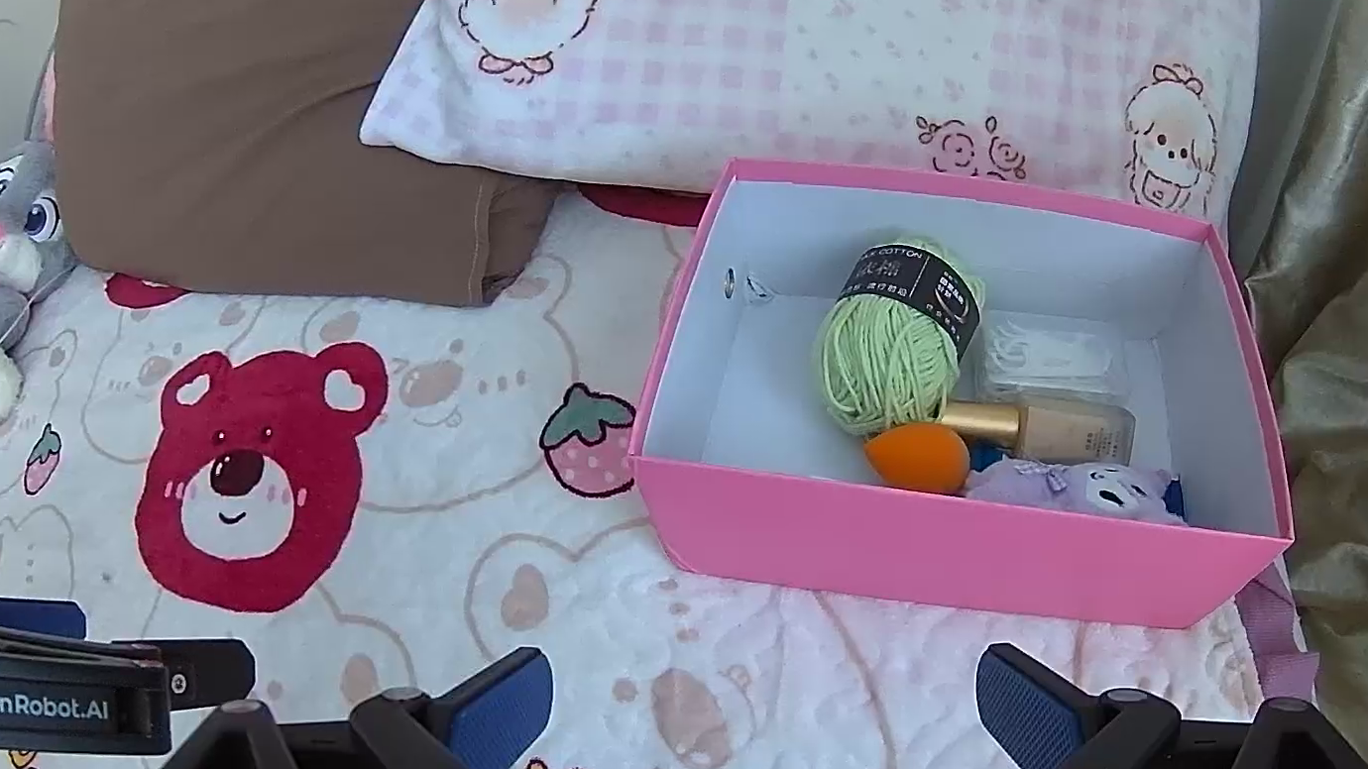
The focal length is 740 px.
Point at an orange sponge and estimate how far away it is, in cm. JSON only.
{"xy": [915, 458], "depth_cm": 35.8}
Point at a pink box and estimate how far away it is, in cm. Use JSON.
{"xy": [930, 557], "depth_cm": 31.7}
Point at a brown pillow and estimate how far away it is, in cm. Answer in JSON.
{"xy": [246, 111], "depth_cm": 43.6}
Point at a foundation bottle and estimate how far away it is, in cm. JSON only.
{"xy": [1059, 428], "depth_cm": 36.7}
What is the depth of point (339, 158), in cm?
44.7
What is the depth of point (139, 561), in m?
0.393
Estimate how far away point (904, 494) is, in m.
0.276
